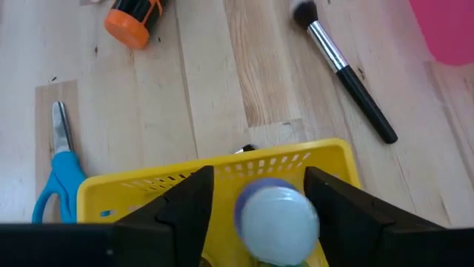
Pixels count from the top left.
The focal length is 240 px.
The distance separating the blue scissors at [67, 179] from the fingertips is 160 mm.
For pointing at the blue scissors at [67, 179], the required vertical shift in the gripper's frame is down.
